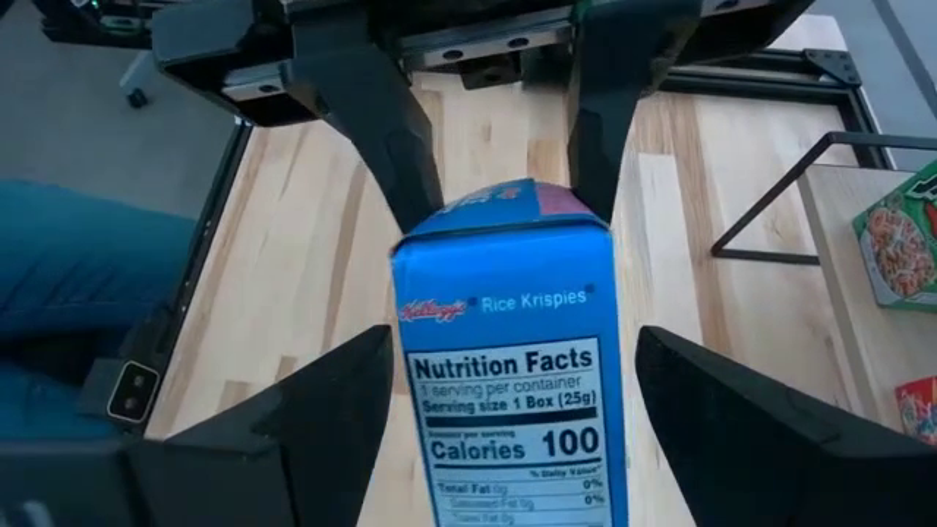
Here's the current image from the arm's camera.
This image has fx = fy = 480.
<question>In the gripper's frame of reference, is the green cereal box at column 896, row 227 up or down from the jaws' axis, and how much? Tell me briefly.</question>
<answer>It's 2.9 cm down in the gripper's frame.</answer>
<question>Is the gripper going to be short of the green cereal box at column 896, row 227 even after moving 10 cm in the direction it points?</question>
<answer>Yep.</answer>
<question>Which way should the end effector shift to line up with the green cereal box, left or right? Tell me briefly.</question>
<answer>From what I can see, right.</answer>
